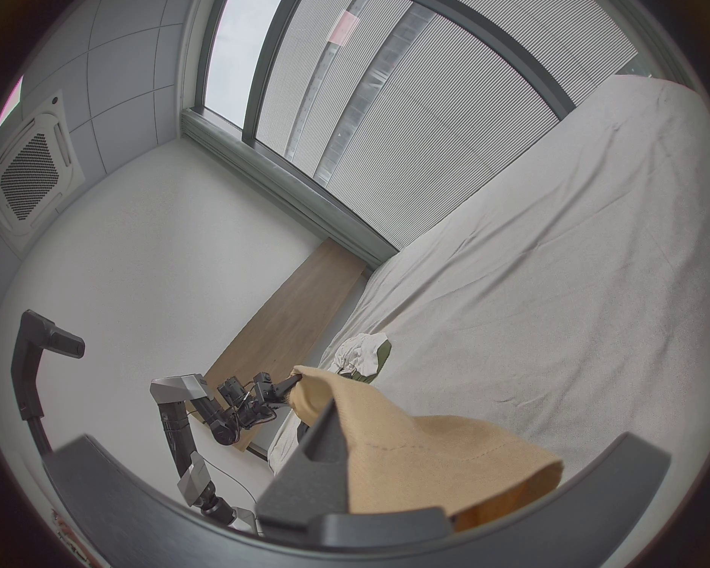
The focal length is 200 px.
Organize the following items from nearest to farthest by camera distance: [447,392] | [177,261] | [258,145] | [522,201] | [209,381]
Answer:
1. [447,392]
2. [522,201]
3. [209,381]
4. [177,261]
5. [258,145]

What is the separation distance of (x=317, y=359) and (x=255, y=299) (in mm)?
541

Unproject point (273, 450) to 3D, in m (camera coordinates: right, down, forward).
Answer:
(-0.400, 0.813, 0.735)

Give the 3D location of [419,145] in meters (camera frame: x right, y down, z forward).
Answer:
(0.364, -0.783, 0.941)

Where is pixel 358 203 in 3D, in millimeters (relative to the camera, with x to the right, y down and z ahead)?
(26, -599, 1396)

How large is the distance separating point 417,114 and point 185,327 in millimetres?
1750

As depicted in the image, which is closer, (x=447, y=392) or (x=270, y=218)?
(x=447, y=392)

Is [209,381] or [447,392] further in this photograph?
[209,381]

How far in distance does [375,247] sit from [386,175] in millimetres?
516

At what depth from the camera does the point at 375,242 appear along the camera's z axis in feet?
4.67

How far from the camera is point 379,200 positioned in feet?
4.27

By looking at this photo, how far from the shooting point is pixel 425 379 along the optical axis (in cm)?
39.2

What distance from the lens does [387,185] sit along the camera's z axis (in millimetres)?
1198

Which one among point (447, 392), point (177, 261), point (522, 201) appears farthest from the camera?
point (177, 261)

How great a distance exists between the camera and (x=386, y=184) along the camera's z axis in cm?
119.7

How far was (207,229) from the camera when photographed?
3.883ft

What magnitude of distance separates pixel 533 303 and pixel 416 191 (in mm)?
1065

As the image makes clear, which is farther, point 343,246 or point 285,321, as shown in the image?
point 343,246

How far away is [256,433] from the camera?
792 mm

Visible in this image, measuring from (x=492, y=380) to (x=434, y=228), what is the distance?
940mm

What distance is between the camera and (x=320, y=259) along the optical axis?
1443 mm

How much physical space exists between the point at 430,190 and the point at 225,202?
152.1 centimetres

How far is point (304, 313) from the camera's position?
1.21 meters
